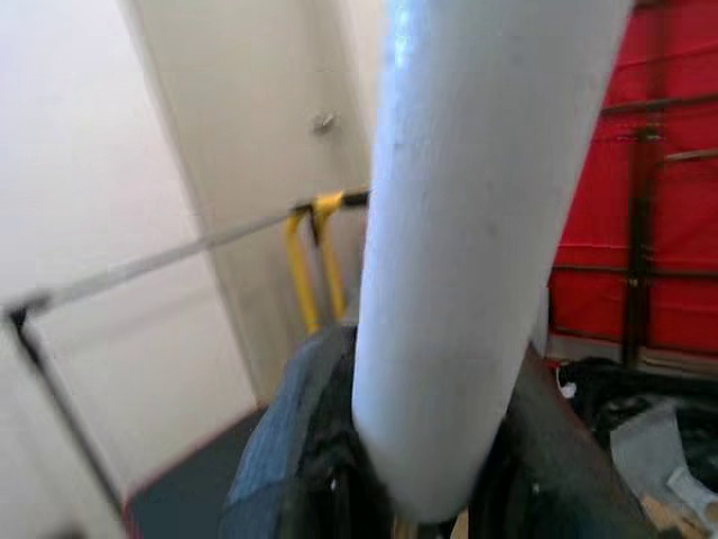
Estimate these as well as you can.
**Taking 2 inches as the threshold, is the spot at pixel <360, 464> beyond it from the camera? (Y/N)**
Y

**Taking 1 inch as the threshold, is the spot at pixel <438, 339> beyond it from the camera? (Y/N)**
Y

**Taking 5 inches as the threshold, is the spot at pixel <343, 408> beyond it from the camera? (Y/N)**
N

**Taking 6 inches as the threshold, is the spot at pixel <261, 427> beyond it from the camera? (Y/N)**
N

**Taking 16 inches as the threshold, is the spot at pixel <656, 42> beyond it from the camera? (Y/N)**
Y

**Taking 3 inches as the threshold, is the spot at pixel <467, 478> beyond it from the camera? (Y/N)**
N

